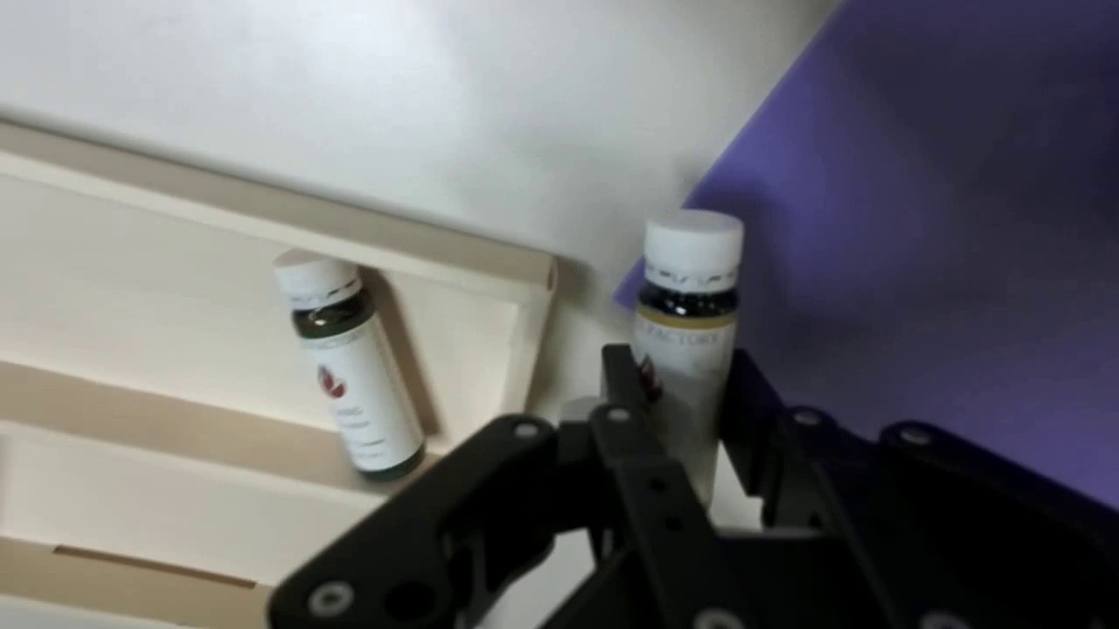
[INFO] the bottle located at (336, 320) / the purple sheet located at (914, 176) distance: 7 in
